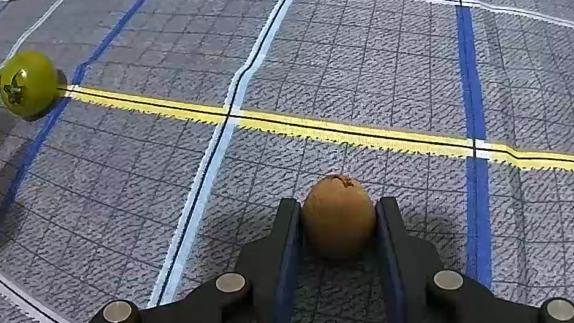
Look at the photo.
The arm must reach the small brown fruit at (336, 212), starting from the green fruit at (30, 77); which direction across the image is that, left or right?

right

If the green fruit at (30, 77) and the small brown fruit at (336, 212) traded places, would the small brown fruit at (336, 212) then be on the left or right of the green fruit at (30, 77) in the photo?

left

